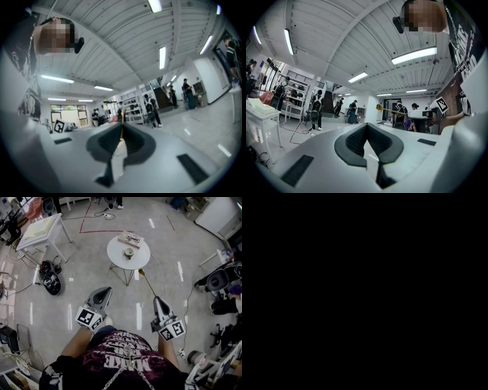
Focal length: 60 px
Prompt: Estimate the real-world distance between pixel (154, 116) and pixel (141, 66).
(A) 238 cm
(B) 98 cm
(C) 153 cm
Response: (A)

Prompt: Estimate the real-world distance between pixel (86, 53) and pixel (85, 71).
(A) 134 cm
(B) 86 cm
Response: (B)

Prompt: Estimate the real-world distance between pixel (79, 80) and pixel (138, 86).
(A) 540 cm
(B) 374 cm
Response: (B)

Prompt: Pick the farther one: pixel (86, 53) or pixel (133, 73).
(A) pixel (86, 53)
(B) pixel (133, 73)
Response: (B)

